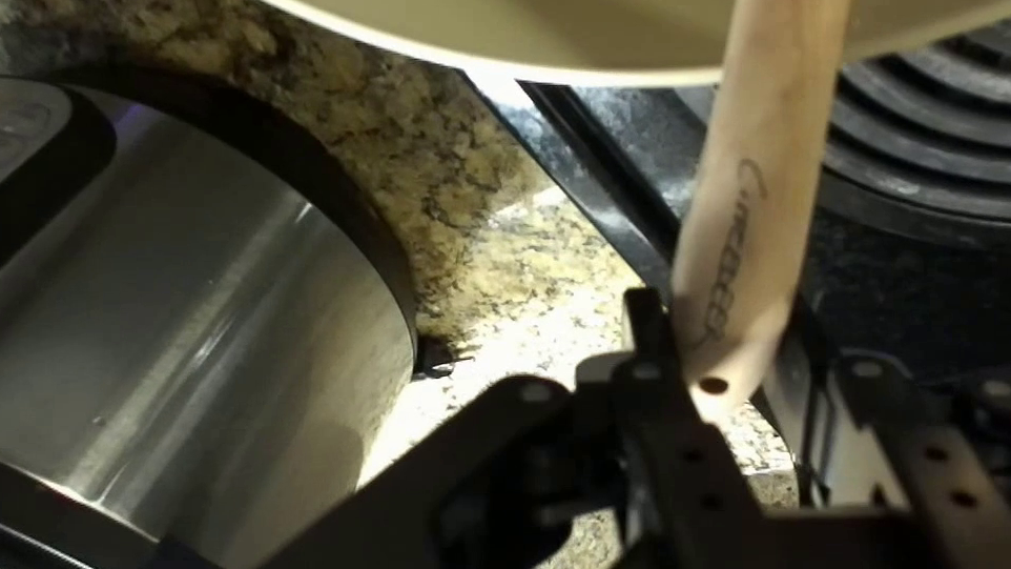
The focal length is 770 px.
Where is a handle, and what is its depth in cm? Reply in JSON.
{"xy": [748, 220], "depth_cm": 12.8}
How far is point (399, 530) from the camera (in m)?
0.091
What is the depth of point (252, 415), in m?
0.277
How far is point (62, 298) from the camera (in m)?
0.246
